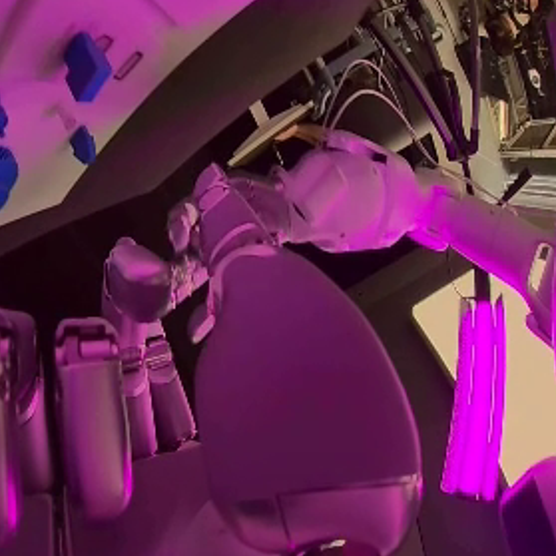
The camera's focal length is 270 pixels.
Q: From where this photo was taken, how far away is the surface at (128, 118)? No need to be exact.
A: 23 centimeters
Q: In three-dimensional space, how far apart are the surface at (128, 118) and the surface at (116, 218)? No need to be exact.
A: 73 centimeters
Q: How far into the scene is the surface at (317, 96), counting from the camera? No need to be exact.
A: 134 centimeters
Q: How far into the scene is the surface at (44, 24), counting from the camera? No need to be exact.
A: 7 centimeters
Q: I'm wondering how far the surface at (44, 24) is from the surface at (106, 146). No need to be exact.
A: 20 centimeters
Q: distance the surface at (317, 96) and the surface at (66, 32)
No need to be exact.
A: 146 centimeters
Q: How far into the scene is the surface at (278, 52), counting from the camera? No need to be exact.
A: 36 centimeters
